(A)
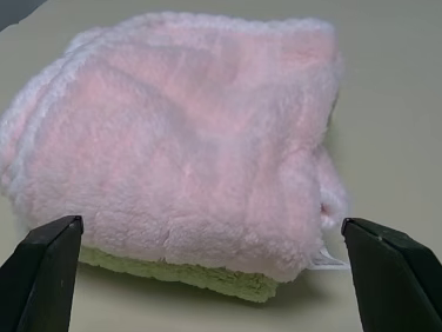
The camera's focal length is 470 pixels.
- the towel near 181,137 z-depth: 17.4 cm.
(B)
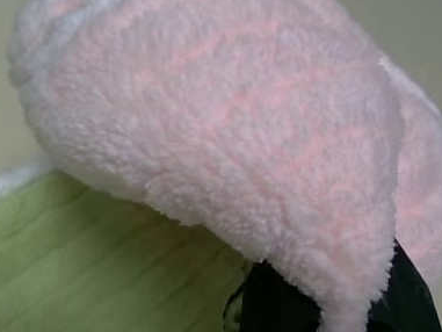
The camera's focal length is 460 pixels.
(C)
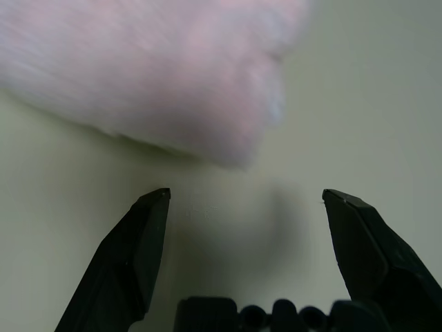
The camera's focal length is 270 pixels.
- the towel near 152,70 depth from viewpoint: 13.3 cm.
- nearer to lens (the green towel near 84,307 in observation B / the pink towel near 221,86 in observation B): The pink towel.
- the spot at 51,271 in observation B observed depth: 17.1 cm.
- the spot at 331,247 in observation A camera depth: 23.8 cm.
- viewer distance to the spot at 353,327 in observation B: 7.6 cm.
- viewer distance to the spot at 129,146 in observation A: 16.6 cm.
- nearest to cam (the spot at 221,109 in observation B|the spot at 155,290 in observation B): The spot at 221,109 in observation B.
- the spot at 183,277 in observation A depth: 19.8 cm.
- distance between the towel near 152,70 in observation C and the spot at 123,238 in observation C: 8.5 cm.
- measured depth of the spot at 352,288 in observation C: 9.0 cm.
